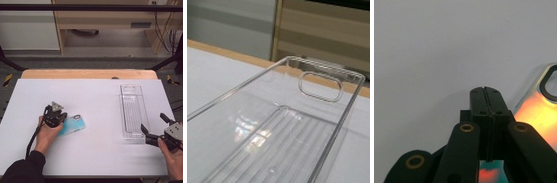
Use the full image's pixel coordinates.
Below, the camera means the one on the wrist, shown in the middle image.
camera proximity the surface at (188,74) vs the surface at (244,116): the surface at (244,116)
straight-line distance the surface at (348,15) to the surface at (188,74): 1.11 meters
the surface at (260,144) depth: 0.27 meters
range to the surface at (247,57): 0.59 meters
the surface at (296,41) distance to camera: 1.52 meters
